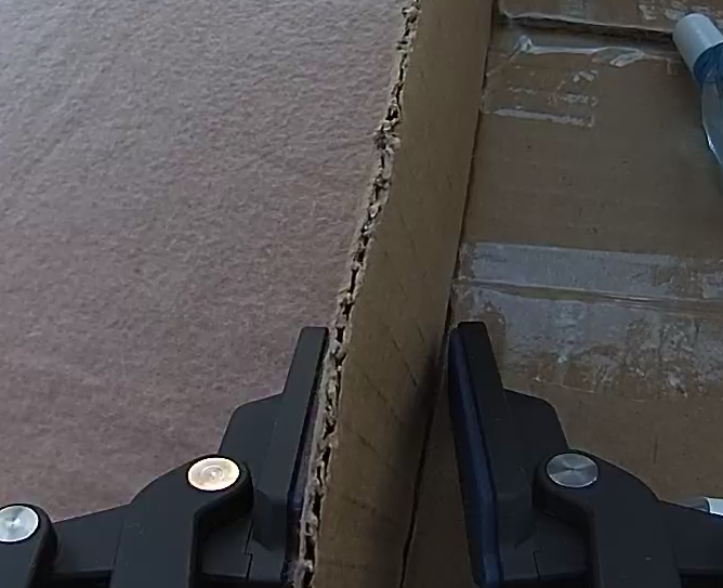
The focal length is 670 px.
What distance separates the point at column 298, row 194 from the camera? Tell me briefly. Roughly 16.0 cm from the viewpoint.
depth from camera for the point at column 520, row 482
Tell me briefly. Looks like 8.4 cm.
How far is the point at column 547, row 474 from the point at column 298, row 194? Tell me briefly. approx 10.0 cm
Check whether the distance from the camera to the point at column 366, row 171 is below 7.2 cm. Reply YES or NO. NO
